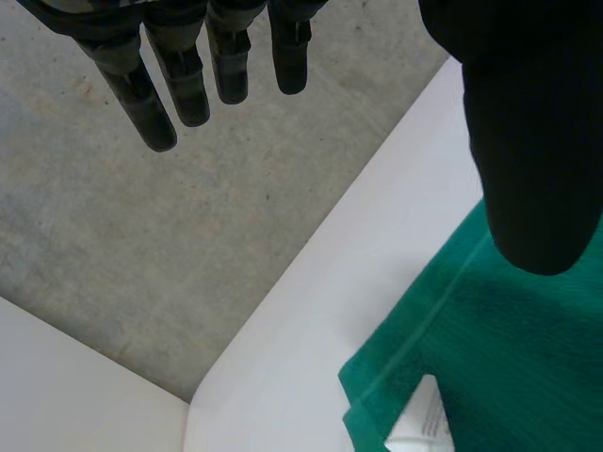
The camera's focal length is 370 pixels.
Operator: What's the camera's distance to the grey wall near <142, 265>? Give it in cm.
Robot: 58.2 centimeters
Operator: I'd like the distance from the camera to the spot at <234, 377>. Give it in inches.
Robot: 20.5 inches
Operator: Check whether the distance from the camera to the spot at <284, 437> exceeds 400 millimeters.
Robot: no
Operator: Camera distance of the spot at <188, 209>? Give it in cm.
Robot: 58.4 centimeters
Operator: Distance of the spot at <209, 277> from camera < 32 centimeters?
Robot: no
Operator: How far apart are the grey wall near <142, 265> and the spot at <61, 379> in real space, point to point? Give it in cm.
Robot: 18.5 centimeters
